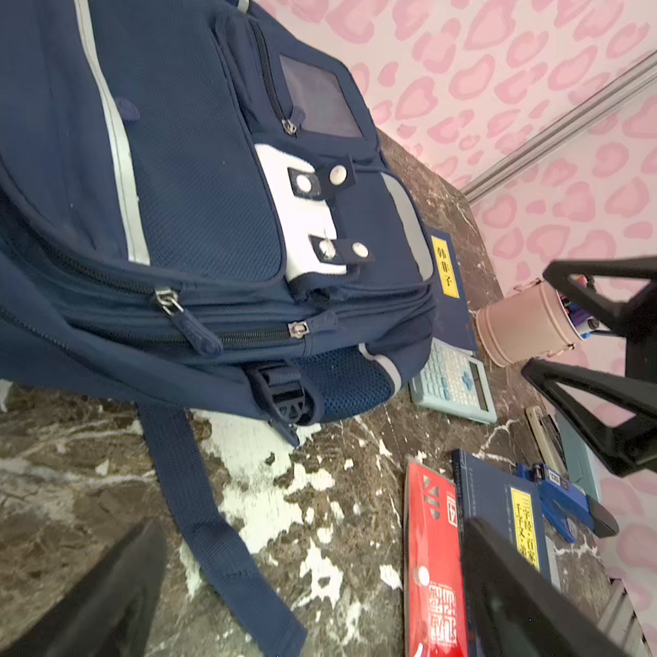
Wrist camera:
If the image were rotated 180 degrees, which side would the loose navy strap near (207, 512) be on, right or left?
right

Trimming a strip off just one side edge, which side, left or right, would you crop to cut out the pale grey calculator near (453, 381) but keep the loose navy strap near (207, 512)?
right

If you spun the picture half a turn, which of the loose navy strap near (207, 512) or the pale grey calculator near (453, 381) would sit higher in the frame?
the loose navy strap

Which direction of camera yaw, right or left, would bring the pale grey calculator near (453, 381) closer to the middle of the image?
right

